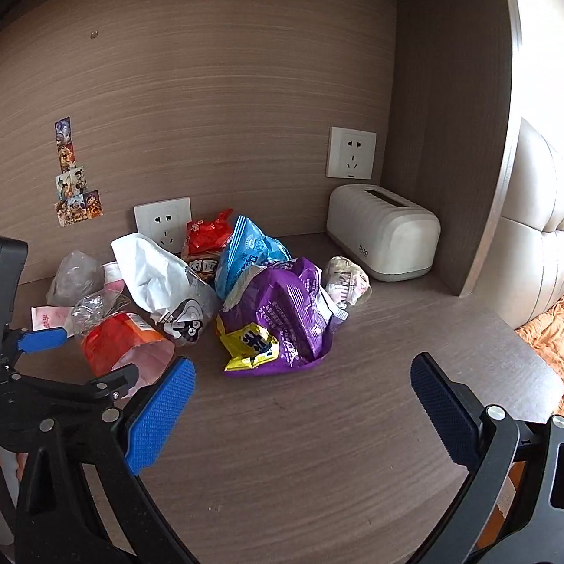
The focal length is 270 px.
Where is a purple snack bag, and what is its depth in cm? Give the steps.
Pixel: (277, 322)
Edge pixels: (273, 264), (289, 370)
Size in pixels = √((289 - 273)² + (370 - 264)²) = 107 px
Real size ≈ 8.2 cm
Distance = focal length × real size / size in pixels = 270 × 8.2 / 107 = 20.7 cm
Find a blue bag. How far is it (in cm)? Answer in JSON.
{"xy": [248, 247], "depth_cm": 25.0}
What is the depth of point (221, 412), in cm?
17.8
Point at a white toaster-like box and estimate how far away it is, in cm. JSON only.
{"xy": [385, 231], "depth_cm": 30.1}
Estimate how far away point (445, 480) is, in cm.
13.2
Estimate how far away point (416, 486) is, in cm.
13.1
